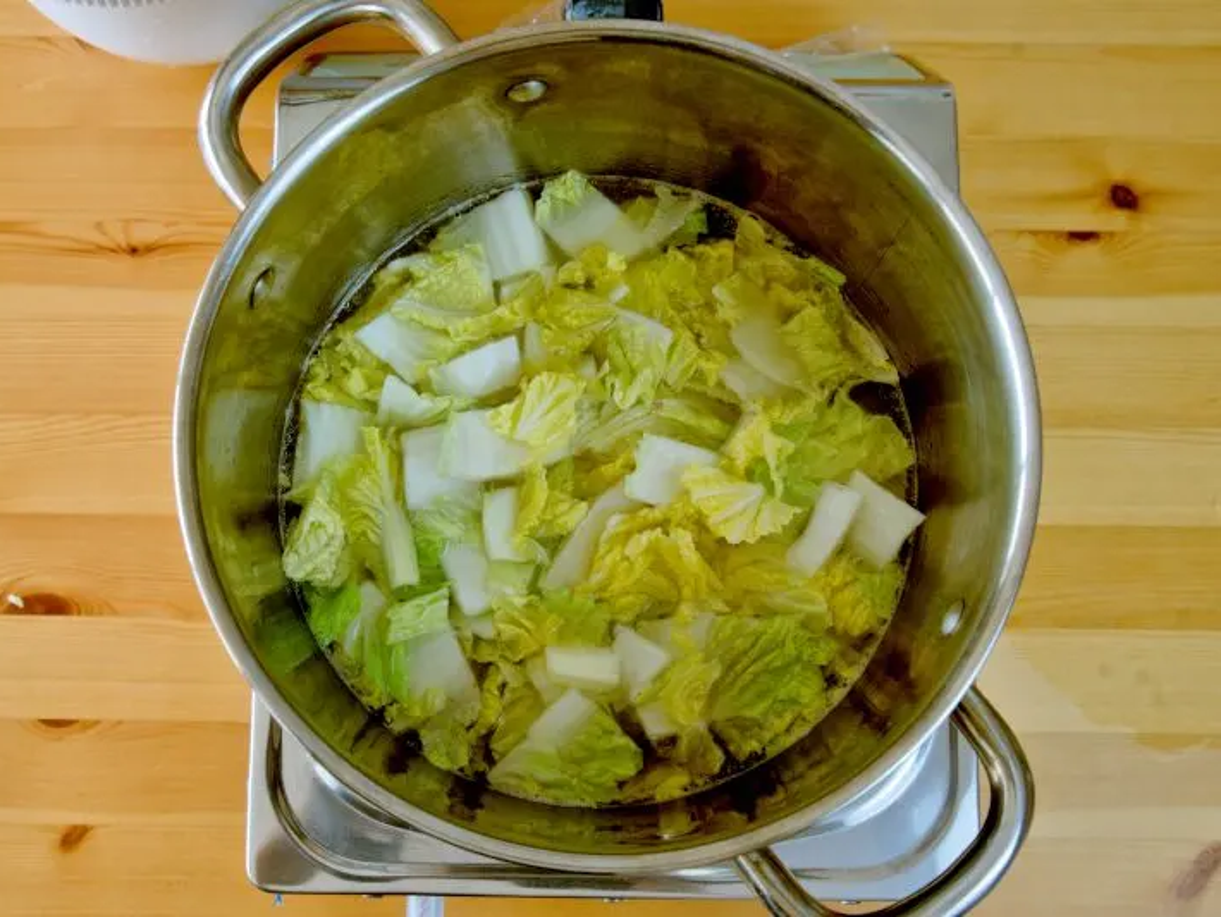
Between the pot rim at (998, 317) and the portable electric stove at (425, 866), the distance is 29.1 cm.
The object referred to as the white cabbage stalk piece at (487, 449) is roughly 4.5 cm long.
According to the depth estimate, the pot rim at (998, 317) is 52.0 cm from the camera.
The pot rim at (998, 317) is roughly 28.1 cm across.
